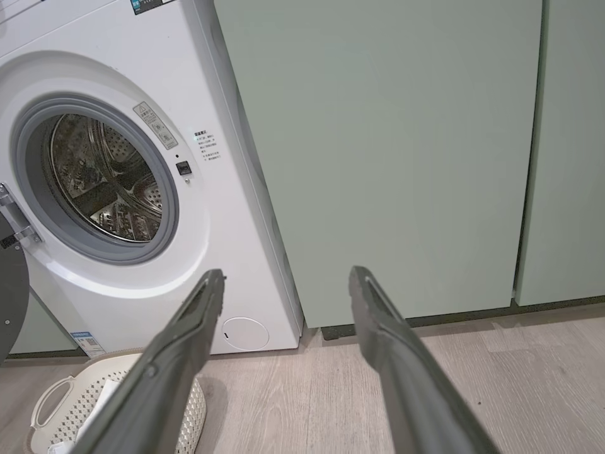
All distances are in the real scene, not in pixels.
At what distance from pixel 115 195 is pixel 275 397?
54.6cm

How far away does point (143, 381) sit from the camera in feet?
0.20

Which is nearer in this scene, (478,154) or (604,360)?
(478,154)

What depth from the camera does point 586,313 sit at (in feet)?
2.20

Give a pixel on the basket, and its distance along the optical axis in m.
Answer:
(63,404), 0.583 m

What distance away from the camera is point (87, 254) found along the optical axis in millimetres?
638

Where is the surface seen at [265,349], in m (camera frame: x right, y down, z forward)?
(-0.089, 0.291, 0.722)

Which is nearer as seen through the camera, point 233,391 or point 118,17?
point 118,17

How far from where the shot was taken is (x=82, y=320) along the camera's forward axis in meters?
0.73

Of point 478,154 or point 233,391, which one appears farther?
point 233,391

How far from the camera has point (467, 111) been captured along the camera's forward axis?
0.46 m

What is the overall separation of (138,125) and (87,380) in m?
0.56

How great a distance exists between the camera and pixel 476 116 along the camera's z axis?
0.46m

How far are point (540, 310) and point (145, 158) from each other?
34.16 inches

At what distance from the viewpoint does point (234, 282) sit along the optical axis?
627mm

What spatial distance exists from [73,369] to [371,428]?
871mm

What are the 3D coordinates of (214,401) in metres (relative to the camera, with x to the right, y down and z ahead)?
(-0.193, 0.385, 0.662)

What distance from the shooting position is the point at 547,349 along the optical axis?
2.030 feet
